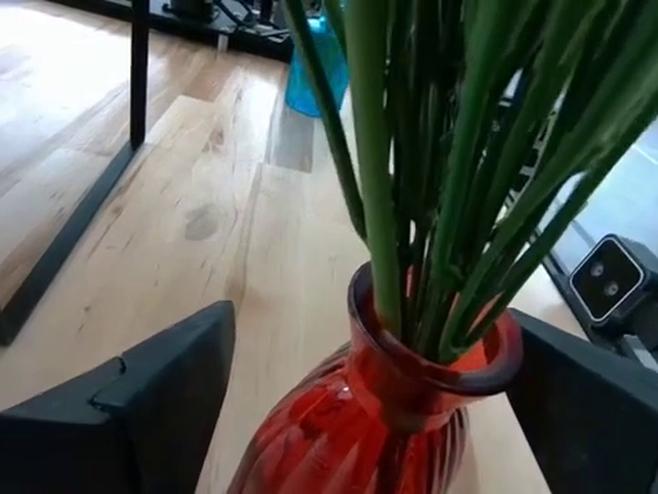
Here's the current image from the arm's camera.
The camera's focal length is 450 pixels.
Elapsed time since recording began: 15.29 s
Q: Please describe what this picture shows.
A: The picture shows a close view, between dark gripper fingers, of a ribbed vase holding green stems above a light wooden surface, with various equipment in the background.
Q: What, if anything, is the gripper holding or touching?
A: The gripper's fingers are positioned on either side of a red vase, although it is not clear whether they are touching it.
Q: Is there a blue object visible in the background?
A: Yes, a translucent blue object is visible in the background.
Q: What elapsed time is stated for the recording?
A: 15.29 seconds
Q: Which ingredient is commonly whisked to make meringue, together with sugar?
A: Egg whites
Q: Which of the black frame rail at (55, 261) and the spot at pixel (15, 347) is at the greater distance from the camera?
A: the black frame rail at (55, 261)
